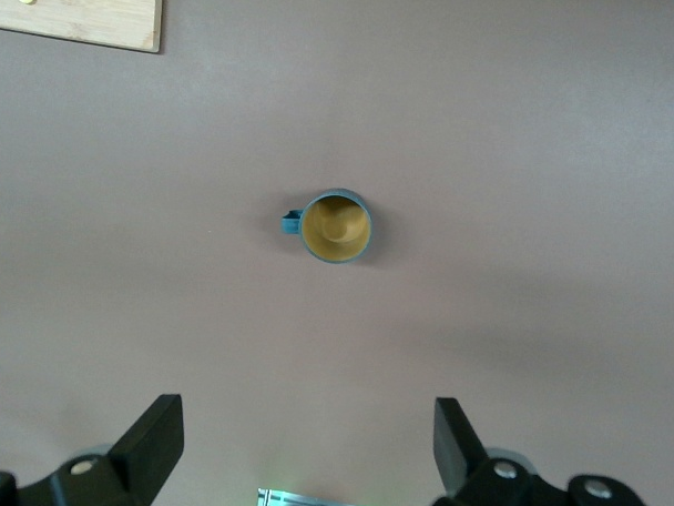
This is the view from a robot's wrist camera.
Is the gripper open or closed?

It's open.

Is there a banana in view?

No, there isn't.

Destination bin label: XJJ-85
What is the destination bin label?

XJJ-85

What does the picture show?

A blue mug with a yellow inside sits on a plain greyish surface, with black gripper fingers at the bottom and the corner of a wooden board at the top left.

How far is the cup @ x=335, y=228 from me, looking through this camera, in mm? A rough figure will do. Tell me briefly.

The camera is 579 mm from the cup @ x=335, y=228.

